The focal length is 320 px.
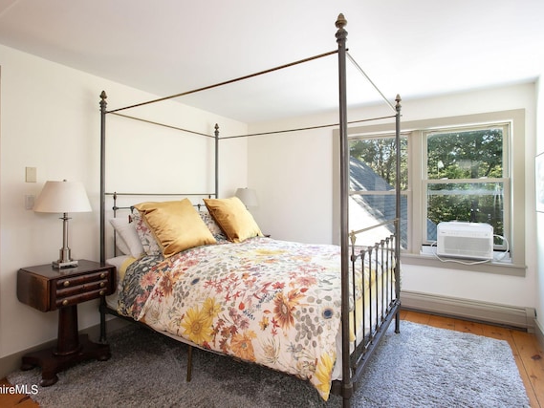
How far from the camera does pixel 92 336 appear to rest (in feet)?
8.82

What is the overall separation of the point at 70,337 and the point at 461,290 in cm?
344

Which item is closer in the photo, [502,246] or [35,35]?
[35,35]

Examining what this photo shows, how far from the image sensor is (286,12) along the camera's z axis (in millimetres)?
1792

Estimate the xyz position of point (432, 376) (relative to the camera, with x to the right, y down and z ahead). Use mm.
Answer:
(1066, 1149, 2138)

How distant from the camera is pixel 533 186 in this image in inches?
113

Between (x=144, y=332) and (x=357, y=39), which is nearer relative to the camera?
(x=357, y=39)

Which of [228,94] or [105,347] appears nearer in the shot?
[105,347]

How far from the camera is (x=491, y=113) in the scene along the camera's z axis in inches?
120

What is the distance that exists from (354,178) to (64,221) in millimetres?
3014

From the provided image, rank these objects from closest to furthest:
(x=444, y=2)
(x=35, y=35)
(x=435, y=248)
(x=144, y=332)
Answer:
1. (x=444, y=2)
2. (x=35, y=35)
3. (x=144, y=332)
4. (x=435, y=248)

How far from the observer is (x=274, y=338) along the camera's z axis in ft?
5.31

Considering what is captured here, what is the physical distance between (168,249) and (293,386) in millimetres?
1266

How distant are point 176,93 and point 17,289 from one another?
209 centimetres

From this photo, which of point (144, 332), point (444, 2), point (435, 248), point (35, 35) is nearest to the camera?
point (444, 2)

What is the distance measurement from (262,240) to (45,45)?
7.36ft

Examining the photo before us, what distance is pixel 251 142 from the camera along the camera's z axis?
4.48 meters

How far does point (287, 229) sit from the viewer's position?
13.8 ft

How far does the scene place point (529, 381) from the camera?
210cm

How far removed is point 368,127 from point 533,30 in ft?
5.77

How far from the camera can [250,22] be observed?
1.90 metres

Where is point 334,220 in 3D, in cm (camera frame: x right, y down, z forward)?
(75, 20, 387)

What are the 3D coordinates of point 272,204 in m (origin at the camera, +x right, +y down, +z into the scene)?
(0.01, 0.01, 4.30)
